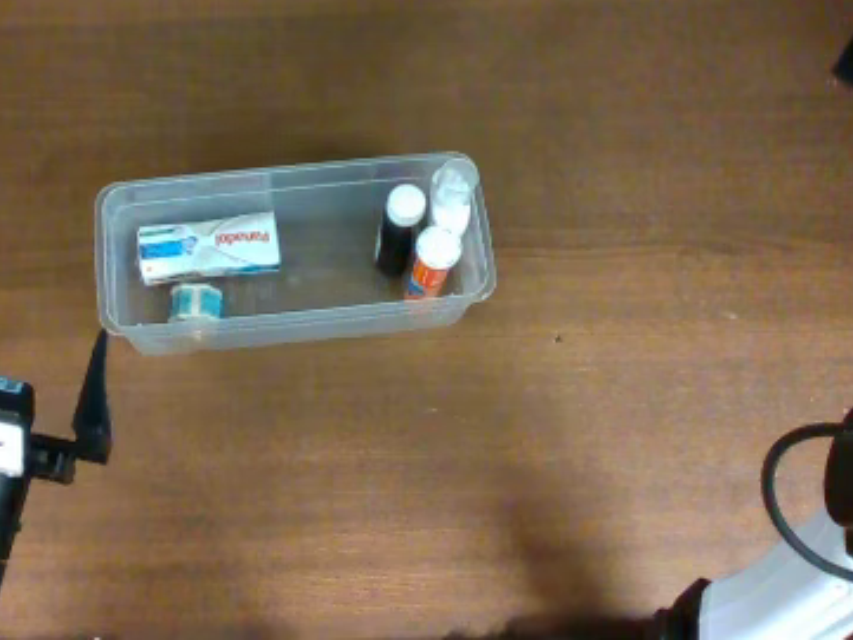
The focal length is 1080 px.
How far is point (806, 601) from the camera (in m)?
0.577
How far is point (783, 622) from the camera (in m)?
0.602
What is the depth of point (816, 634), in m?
0.596
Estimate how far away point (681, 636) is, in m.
0.702
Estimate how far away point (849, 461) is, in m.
0.519
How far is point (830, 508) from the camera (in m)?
0.524
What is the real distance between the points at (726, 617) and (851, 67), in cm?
34.0
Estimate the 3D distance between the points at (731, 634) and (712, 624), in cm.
2.2
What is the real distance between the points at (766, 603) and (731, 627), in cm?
4.5
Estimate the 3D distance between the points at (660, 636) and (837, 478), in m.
0.240
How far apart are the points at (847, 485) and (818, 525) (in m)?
0.071
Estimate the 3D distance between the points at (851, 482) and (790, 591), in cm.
11.3
